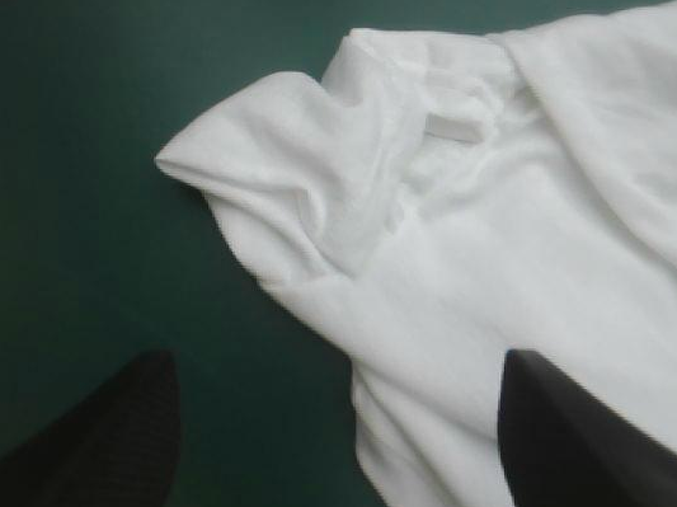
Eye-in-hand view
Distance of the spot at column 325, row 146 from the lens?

Approximately 24.3 centimetres.

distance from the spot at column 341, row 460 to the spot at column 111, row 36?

Approximately 20.2 centimetres.

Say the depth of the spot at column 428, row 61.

Approximately 26.3 centimetres.

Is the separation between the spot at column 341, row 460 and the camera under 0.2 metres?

No.

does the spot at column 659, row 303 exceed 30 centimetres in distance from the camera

No.

